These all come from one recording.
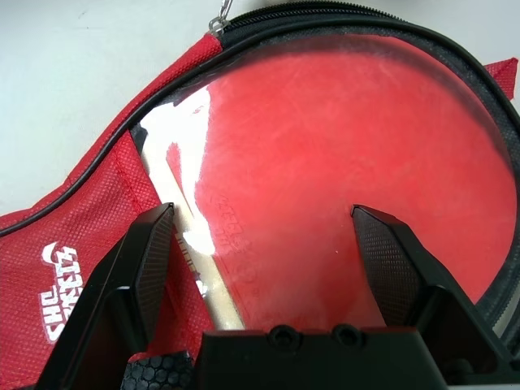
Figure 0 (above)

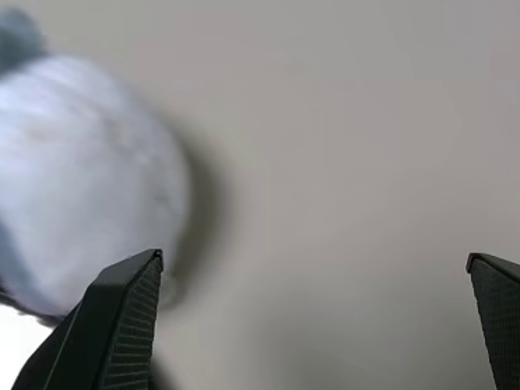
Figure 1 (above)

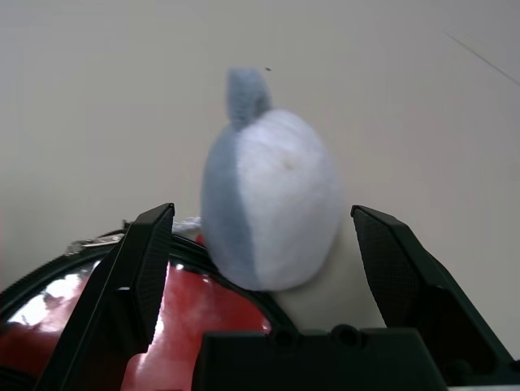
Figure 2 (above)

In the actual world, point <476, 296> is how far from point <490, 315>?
A straight line from point <476, 296> to point <490, 315> would be 1.1 cm long.

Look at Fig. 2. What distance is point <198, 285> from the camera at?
Along the camera's viewing axis, point <198, 285> is 18.3 cm out.

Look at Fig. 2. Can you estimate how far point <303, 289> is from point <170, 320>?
The distance separating point <170, 320> and point <303, 289> is roughly 7.7 cm.

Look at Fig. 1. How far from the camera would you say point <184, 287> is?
Point <184, 287> sits 20.8 cm from the camera.

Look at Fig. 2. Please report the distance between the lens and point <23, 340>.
The scene depth at point <23, 340> is 16.4 cm.

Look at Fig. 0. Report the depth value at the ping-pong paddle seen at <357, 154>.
The ping-pong paddle seen at <357, 154> has a depth from the camera of 14.2 cm.

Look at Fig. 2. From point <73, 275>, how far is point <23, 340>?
The distance separating point <73, 275> and point <23, 340> is roughly 3.8 cm.

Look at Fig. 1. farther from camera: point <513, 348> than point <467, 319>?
no

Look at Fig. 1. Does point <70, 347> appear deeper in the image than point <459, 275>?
no

